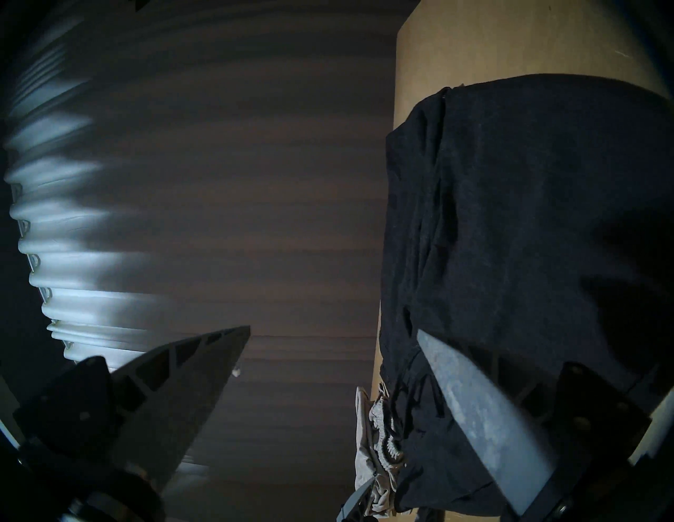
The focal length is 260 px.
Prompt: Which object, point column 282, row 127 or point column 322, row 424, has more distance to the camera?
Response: point column 322, row 424

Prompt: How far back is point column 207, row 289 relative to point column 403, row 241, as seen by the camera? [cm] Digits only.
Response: 82.9

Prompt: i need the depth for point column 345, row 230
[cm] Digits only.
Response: 110.0

